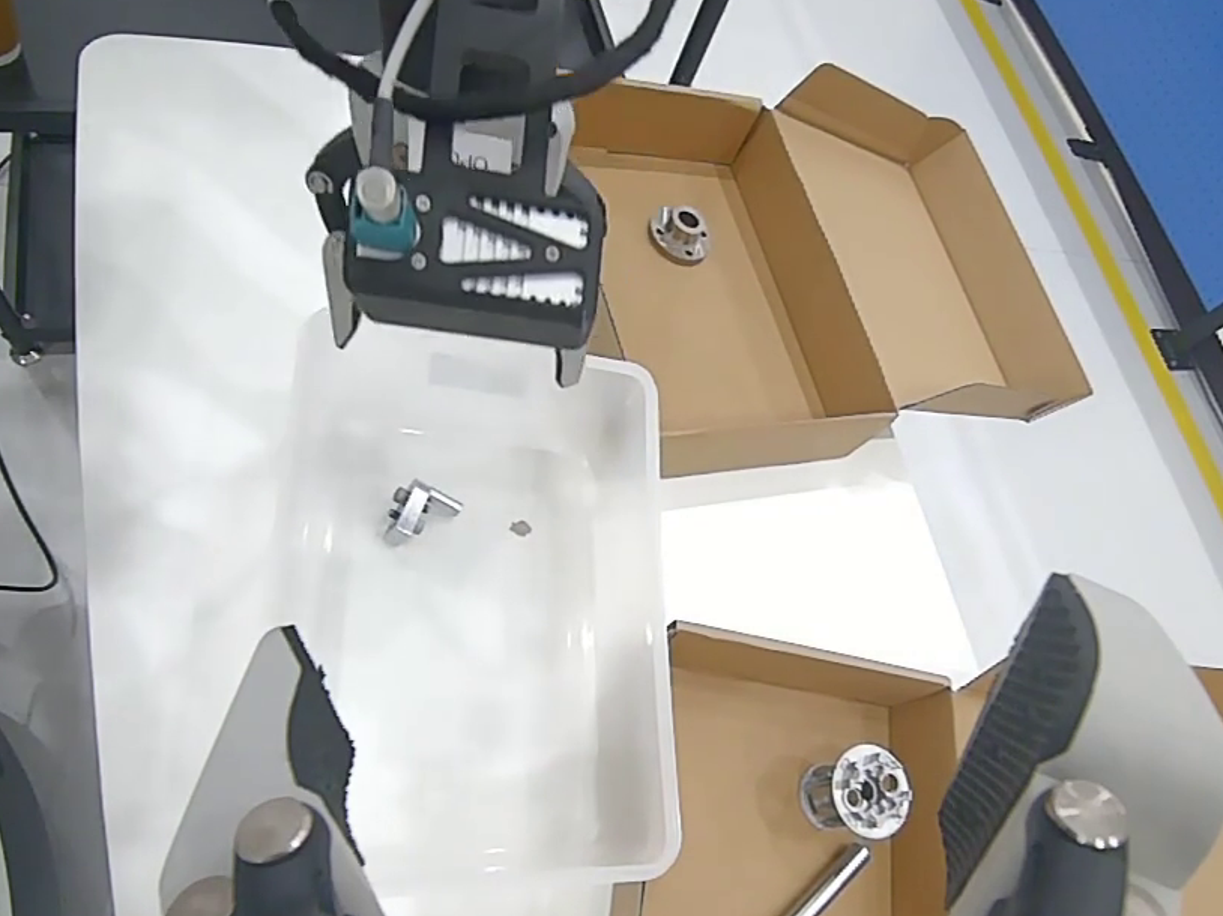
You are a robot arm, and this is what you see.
[request] Before I do anything, I need to know how wide the hub is. Reply in plain English.
[reply] It measures about 6.9 cm.
[request] In three-dimensional space, how far apart are the bracket at (x=421, y=509) and the bin at (x=643, y=467)? Reply in plain English.
[reply] Estimated: 14.0 cm.
